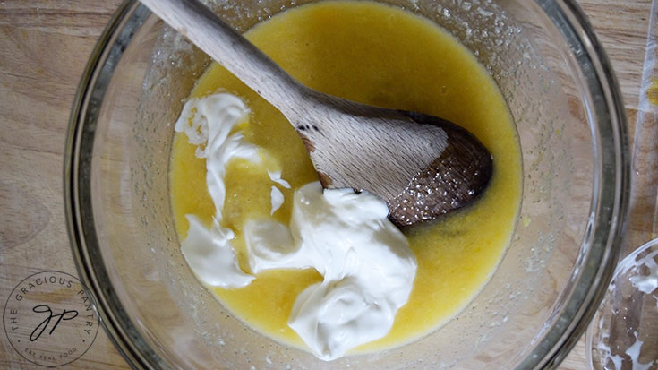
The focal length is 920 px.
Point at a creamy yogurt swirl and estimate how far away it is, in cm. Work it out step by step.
Pixel: (301, 244)
Opposite edges: (175, 127), (392, 324)
Span in pixels = √((392 − 175)² + (324 − 127)²) = 293 px
Real span ≈ 13.0 cm
Distance from the camera = focal length × real span / span in pixels = 920 × 13.0 / 293 = 40.8 cm
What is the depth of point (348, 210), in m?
0.399
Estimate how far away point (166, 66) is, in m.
0.419
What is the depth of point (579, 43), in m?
0.388
